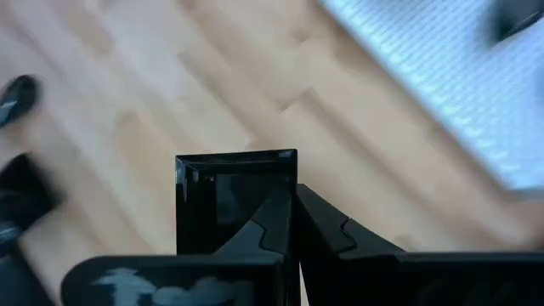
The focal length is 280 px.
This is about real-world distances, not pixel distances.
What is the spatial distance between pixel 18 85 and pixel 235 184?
43.9 cm

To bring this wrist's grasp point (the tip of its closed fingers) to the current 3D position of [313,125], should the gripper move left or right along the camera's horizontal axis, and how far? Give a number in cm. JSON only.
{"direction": "right", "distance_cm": 3.8}

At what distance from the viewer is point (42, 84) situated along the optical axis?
38.8 centimetres

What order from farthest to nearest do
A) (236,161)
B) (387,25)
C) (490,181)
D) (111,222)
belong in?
(111,222) > (387,25) > (490,181) > (236,161)

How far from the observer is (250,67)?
339 millimetres

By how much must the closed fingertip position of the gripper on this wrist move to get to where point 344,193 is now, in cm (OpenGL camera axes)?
(7.0, -2.7, -19.4)

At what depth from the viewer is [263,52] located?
0.339m

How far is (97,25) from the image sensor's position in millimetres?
385

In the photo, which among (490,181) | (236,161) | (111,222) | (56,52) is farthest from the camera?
(56,52)

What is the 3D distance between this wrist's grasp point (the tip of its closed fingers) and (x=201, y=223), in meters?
0.041

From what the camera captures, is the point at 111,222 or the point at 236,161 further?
the point at 111,222

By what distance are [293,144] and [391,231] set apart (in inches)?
5.48

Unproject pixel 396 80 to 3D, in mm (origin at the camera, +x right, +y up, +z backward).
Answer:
(140, 80, -307)

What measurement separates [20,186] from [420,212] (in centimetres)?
47.0

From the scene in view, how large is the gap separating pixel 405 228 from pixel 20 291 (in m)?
0.468

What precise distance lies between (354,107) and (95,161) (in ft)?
1.089

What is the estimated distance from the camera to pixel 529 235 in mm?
269

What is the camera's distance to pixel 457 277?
0.036 m

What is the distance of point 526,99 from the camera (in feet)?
0.918

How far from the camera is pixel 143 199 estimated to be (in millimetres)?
341

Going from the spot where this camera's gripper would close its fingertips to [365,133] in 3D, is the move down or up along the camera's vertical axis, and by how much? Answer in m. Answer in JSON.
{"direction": "up", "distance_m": 0.039}

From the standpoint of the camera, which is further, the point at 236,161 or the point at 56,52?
the point at 56,52

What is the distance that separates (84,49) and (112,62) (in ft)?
0.169

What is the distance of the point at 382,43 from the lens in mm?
311

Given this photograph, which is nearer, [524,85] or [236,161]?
[236,161]

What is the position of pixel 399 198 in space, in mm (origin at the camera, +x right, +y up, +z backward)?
(137, -49, -293)

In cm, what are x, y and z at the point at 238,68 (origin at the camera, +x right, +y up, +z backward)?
(-4.0, 10.3, -34.2)
